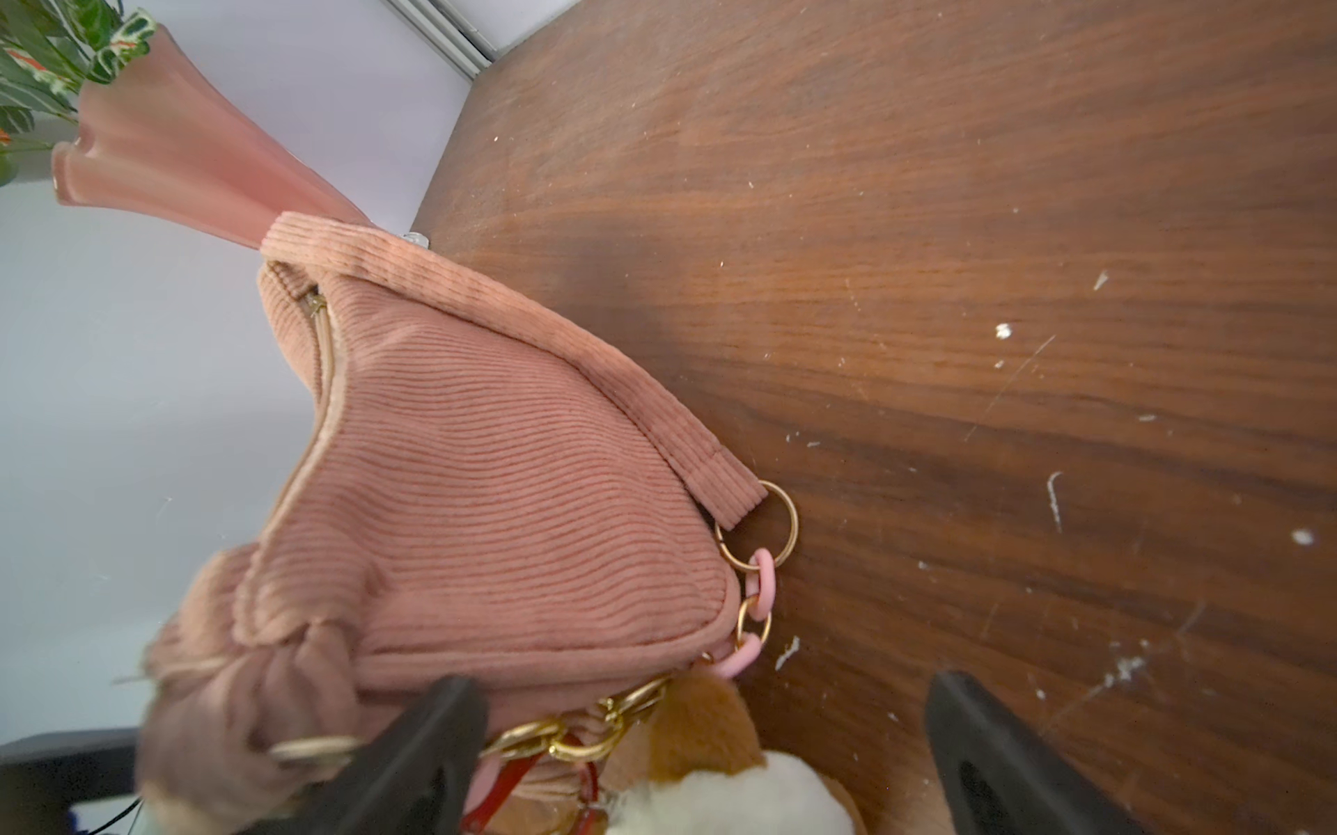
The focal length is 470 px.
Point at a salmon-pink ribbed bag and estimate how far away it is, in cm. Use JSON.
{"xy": [485, 537], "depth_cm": 13.8}
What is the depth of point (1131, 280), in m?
0.134
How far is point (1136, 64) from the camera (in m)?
0.153
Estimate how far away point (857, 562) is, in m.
0.158
